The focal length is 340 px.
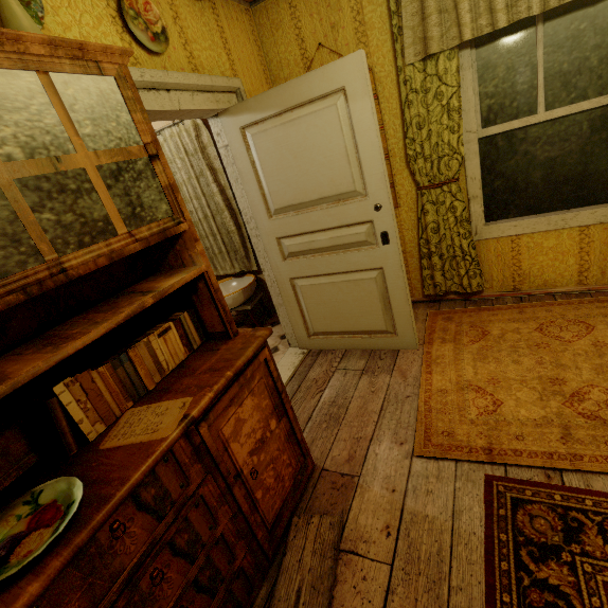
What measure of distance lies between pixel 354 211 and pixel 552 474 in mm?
1867

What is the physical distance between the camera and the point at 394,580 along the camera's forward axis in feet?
4.68

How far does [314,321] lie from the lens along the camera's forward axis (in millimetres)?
3039

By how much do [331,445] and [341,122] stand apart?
207 centimetres

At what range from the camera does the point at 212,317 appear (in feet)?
5.62

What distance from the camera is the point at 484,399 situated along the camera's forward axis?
2.10 metres

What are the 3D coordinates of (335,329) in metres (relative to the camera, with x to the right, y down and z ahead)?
(0.28, 0.23, 2.99)

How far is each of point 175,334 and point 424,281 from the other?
2425 mm

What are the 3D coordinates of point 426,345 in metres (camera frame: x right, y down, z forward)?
(1.00, 0.34, 2.76)

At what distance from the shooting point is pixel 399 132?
2804 millimetres

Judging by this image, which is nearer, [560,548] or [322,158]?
[560,548]

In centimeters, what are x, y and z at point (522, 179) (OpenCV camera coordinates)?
(177, -101, 268)

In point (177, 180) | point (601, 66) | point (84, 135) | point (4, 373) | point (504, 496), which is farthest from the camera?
point (177, 180)

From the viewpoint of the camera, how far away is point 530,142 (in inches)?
100

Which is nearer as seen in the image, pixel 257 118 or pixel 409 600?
pixel 409 600

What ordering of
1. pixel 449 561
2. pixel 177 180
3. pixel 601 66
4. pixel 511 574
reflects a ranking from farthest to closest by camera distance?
pixel 177 180, pixel 601 66, pixel 449 561, pixel 511 574

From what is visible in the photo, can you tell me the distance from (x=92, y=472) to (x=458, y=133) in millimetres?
2994

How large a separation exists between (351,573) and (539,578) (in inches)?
28.8

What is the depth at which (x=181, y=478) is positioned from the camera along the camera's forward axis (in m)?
1.24

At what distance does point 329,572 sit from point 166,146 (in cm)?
402

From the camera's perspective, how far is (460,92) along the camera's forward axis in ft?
8.00

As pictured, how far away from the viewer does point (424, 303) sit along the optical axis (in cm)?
343

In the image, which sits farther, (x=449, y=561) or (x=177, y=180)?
(x=177, y=180)
